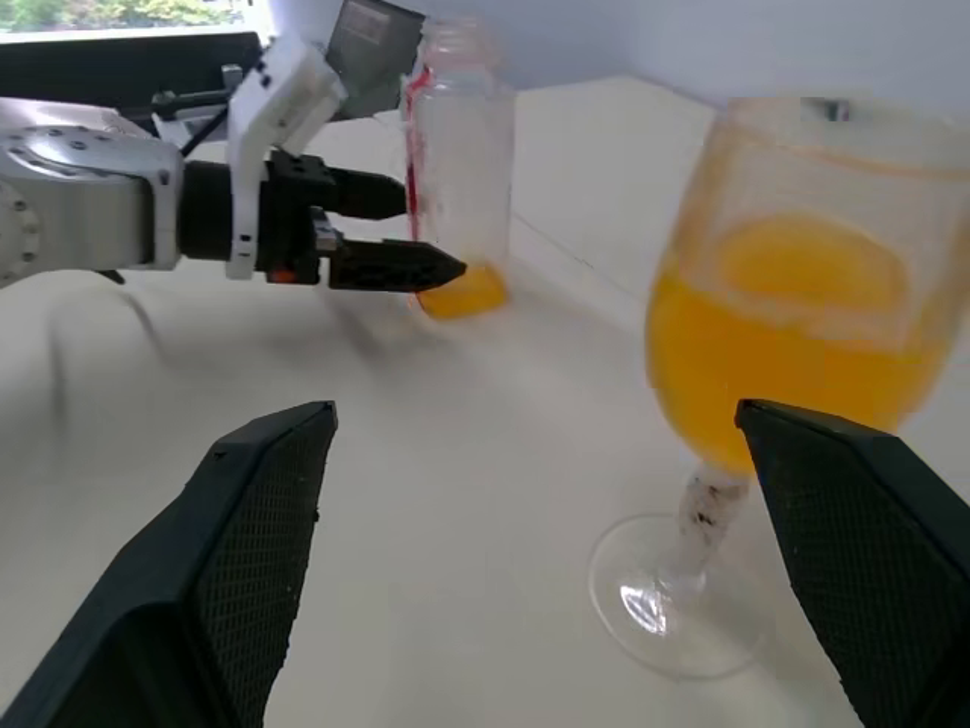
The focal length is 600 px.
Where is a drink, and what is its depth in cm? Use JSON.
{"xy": [810, 273], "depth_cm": 12.4}
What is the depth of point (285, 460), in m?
0.080
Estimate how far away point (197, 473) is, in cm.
7.2
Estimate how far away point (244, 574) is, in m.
0.067
